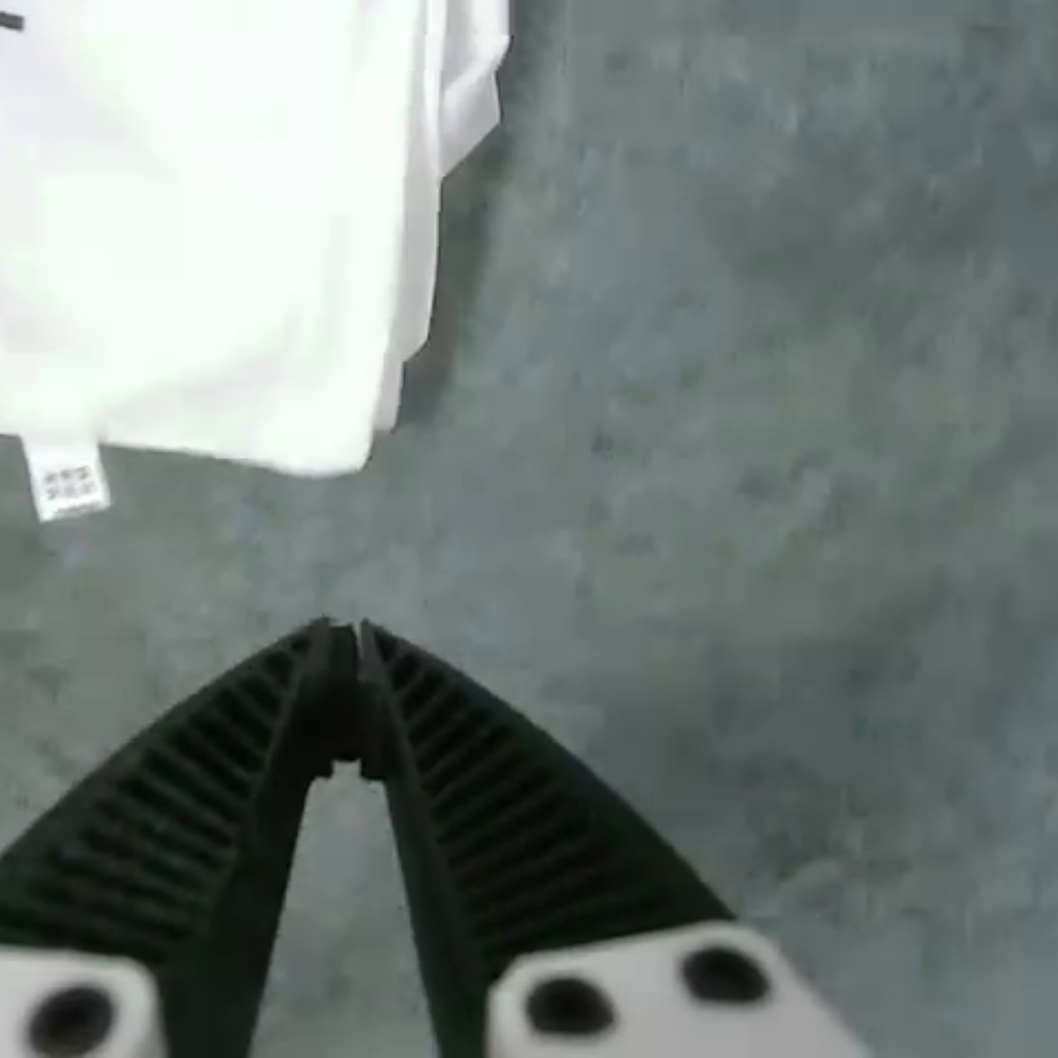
How far should the jaws open to grab the small label @ [65, 488] in inches? Tell me briefly.

For the small label @ [65, 488], the width is 0.7in.

What is the depth value of the small label @ [65, 488] in inches? Tell me briefly.

The small label @ [65, 488] appears at a camera distance of 8.9in.

